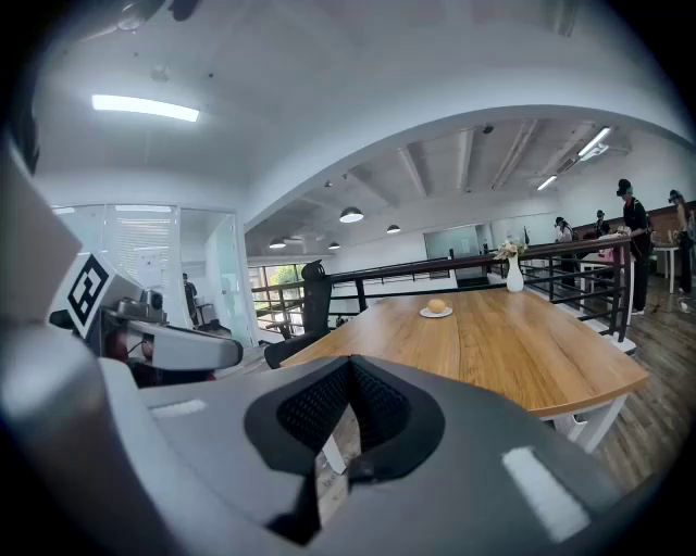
[request] Where in the image do you see the bun, and how far from the camera (in m)?
[reply] column 437, row 306, 0.71 meters
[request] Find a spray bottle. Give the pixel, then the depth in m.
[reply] This photo doesn't show any spray bottle.
[request] How far back from the lens is the spot at pixel column 369, row 340 in m? Tell me briefly.
[reply] Depth: 0.61 meters.
